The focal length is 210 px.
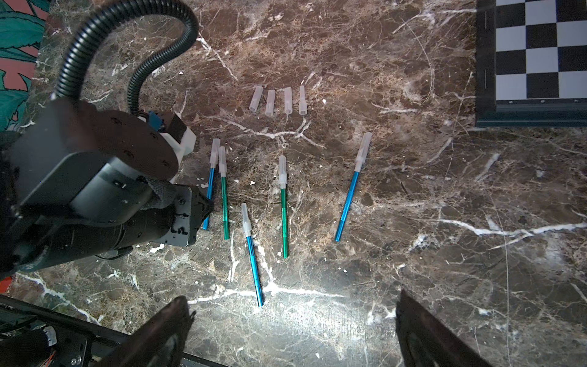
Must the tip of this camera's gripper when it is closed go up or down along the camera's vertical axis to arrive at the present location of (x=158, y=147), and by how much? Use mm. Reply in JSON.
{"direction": "up", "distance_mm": 82}

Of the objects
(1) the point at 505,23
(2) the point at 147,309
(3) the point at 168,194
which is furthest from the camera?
(2) the point at 147,309

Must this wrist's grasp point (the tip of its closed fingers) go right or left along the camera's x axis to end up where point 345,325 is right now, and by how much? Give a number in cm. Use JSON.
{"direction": "right", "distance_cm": 7.3}

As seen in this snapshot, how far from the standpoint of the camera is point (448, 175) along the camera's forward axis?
26.5cm

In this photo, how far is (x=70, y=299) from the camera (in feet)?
1.28

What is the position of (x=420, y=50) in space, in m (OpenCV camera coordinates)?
(0.188, -0.185, 0.295)

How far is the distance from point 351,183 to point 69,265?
55.2 cm

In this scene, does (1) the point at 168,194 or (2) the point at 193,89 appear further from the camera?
(2) the point at 193,89

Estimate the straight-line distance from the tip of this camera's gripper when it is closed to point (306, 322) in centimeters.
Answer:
22.4

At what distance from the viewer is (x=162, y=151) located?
0.17 metres

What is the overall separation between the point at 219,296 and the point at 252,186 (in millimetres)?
166

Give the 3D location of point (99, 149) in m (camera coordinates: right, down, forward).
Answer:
(-0.111, -0.021, 0.120)

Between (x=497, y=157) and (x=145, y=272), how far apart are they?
55.0 centimetres

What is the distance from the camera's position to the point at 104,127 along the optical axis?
13.3 cm

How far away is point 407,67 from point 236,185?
306mm

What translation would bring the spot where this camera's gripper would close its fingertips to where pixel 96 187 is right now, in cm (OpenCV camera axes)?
(-12.2, -5.1, 3.3)

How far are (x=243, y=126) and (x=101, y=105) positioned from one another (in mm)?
349

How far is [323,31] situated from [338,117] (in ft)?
0.47

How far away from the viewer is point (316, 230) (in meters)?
0.30

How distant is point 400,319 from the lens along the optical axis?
9.2 centimetres

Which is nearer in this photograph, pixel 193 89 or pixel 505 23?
pixel 505 23

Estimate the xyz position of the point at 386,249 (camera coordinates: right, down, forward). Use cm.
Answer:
(12.7, 7.5, 27.1)

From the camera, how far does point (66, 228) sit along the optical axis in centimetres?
14.3

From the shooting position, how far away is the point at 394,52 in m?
0.30

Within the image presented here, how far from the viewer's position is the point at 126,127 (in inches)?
5.86

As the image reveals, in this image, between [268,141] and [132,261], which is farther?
[132,261]

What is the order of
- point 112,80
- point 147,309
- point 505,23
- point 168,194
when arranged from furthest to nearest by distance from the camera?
point 112,80
point 147,309
point 505,23
point 168,194
